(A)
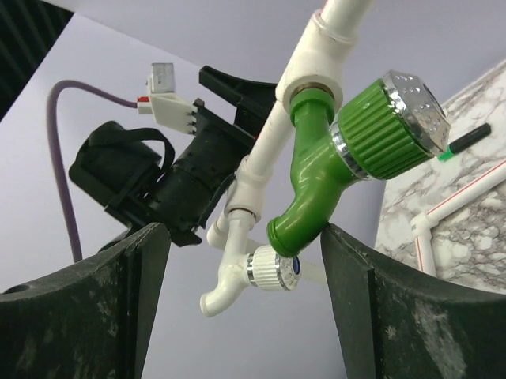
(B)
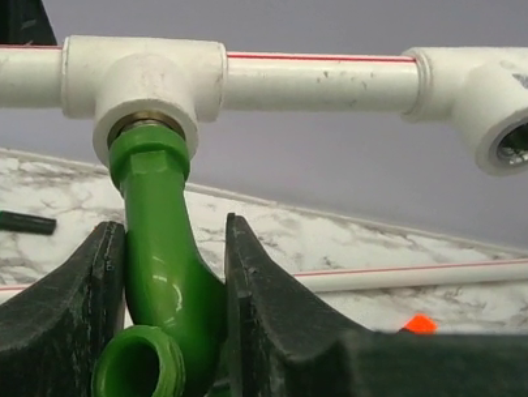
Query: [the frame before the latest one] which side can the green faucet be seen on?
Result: Right
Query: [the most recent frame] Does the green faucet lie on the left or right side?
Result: Left
